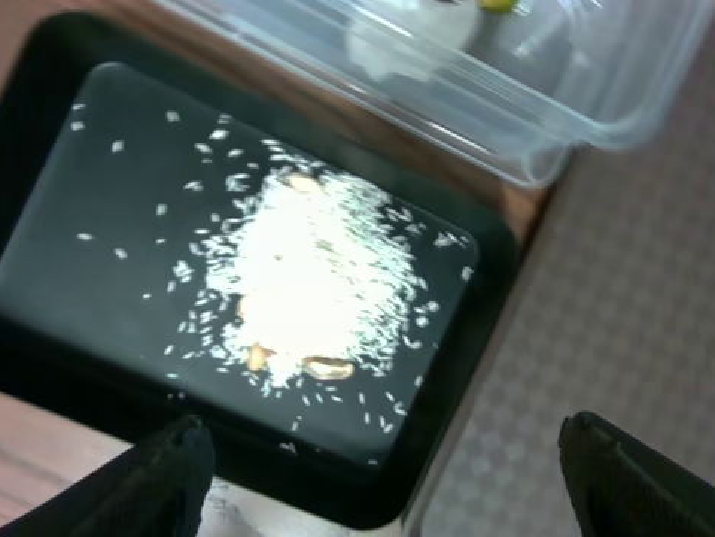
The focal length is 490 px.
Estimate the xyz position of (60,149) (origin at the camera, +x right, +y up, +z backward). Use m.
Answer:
(-0.166, 0.066, -0.278)

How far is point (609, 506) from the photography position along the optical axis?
7.7cm

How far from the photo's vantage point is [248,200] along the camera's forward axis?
0.29 m

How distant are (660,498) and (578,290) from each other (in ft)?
0.84

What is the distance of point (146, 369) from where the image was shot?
0.29 metres

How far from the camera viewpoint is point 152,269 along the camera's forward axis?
0.931ft

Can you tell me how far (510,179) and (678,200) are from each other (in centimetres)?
11.4

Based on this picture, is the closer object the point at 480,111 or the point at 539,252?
the point at 480,111

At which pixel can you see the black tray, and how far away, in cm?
(5, 269), 27.8 cm

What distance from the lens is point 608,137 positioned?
0.647ft

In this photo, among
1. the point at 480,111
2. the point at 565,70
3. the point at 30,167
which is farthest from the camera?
the point at 565,70

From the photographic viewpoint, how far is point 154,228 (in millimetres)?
283

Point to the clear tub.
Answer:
(602, 90)

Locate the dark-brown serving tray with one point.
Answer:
[708, 299]

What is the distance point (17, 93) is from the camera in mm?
245

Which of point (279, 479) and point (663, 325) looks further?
point (663, 325)

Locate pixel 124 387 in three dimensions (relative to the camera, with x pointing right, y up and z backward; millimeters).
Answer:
(-135, -69, -285)

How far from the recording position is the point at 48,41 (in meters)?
0.25

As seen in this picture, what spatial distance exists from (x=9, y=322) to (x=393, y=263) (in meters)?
0.22

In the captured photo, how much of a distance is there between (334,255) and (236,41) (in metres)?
0.14
